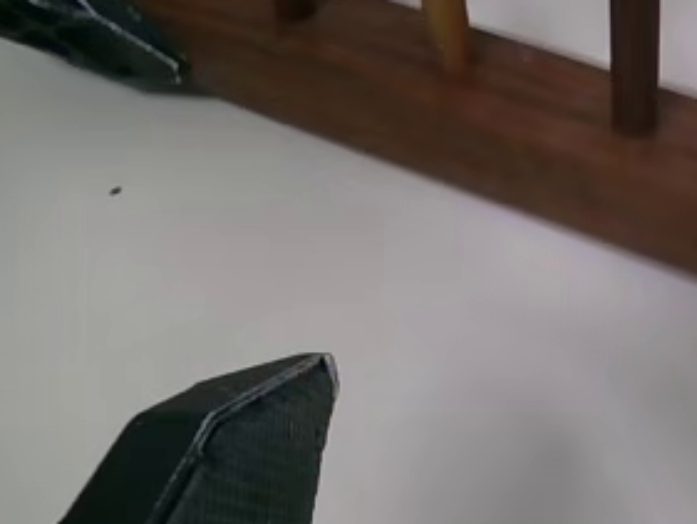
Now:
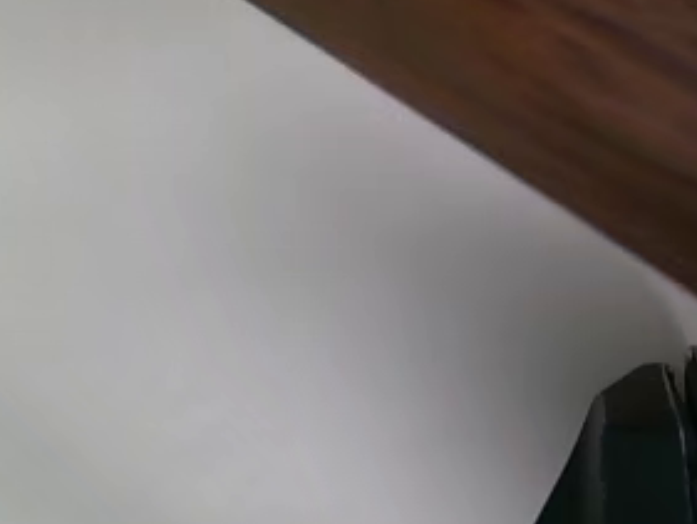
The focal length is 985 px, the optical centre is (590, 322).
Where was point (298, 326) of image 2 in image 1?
[573, 443]
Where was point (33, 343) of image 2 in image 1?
[407, 467]
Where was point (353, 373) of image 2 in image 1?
[613, 471]
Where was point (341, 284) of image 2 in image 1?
[598, 413]
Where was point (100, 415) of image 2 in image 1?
[454, 509]
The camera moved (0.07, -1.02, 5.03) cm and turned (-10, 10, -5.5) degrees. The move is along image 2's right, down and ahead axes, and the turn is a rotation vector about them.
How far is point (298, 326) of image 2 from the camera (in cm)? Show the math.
Same point in image 1: (573, 443)
Lens distortion: small
Corrected for the turn = (573, 443) rotated by (10, -10, 5.5) degrees = (396, 260)
Shift in x = 396 − 298 = 98 px
Pixels from centre = 396 − 590 = -194 px
Depth = (focal length × move right − pixels from centre × move ahead) ÷ shift = (985 × 0.07 − (-194) × 5.03) ÷ 98 = (68.95 − (-975.82)) ÷ 98 = 1044.77 ÷ 98 = 10.7 cm
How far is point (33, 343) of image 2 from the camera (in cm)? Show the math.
Same point in image 1: (407, 467)
Lens distortion: small
Corrected for the turn = (407, 467) rotated by (10, -10, 5.5) degrees = (218, 269)
Shift in x = 218 − 33 = 185 px
Pixels from centre = 218 − 590 = -372 px
Depth = (focal length × move right − pixels from centre × move ahead) ÷ shift = (985 × 0.07 − (-372) × 5.03) ÷ 185 = (68.95 − (-1871.16)) ÷ 185 = 1940.11 ÷ 185 = 10.5 cm
